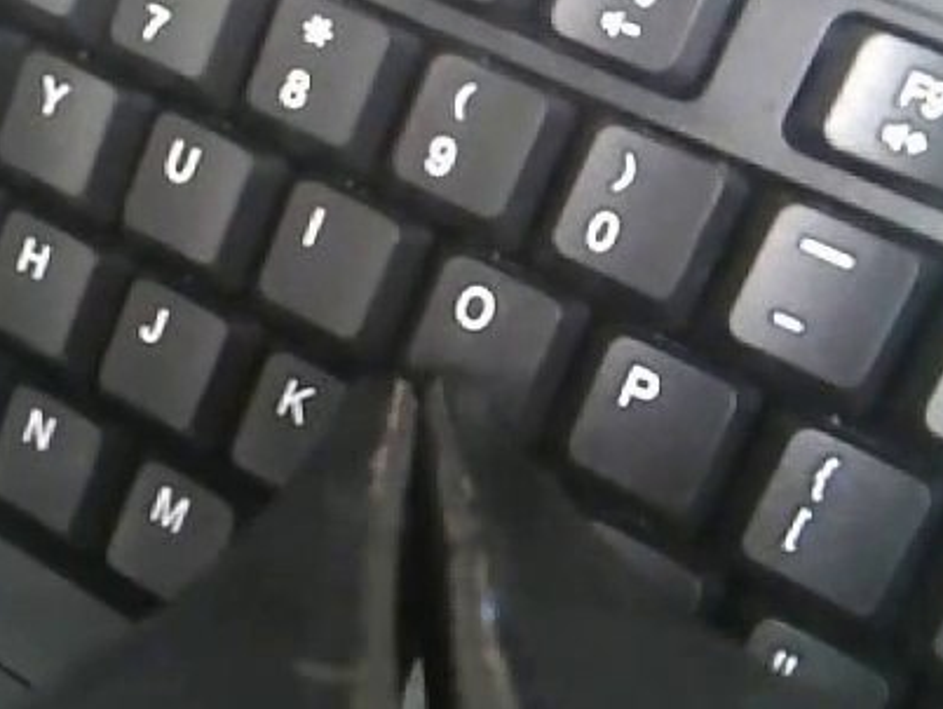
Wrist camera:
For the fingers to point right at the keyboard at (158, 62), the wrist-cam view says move up.
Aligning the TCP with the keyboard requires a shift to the left.
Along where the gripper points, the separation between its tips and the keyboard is 0.032 metres.
